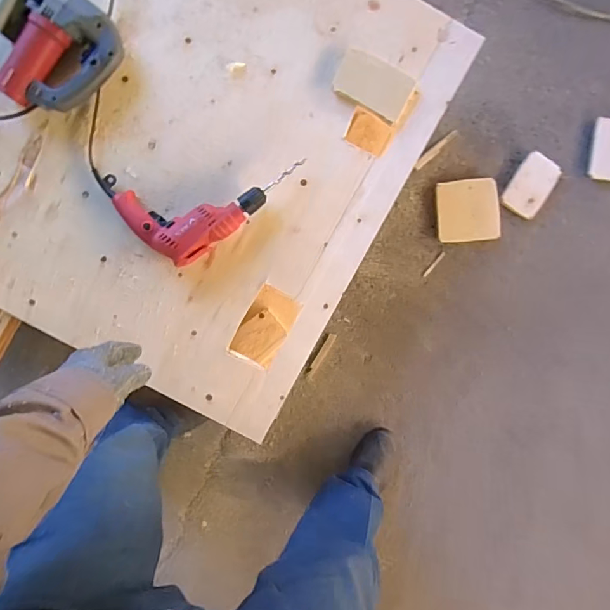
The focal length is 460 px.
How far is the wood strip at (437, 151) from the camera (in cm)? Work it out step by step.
Endpoints: (413, 168), (458, 131)
Real span ≈ 14.7 cm
Span in pixels = sqrt((458 - 413)^2 + (168 - 131)^2) = 58 px
Depth = focal length * real span / span in pixels = 460 * 14.7 / 58 = 116.6 cm
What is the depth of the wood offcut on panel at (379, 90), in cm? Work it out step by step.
Endpoints: (339, 64), (407, 102)
Real span ≈ 15.6 cm
Span in pixels = sqrt((407 - 339)^2 + (102 - 64)^2) = 78 px
Depth = focal length * real span / span in pixels = 460 * 15.6 / 78 = 92.0 cm
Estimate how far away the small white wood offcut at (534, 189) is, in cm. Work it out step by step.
Endpoints: (548, 158), (512, 212)
Real span ≈ 16.4 cm
Span in pixels = sqrt((548 - 512)^2 + (212 - 158)^2) = 65 px
Depth = focal length * real span / span in pixels = 460 * 16.4 / 65 = 116.1 cm
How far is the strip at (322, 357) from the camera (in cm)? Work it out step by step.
Endpoints: (333, 333), (308, 377)
Real span ≈ 12.9 cm
Span in pixels = sqrt((333 - 308)^2 + (377 - 333)^2) = 51 px
Depth = focal length * real span / span in pixels = 460 * 12.9 / 51 = 116.4 cm
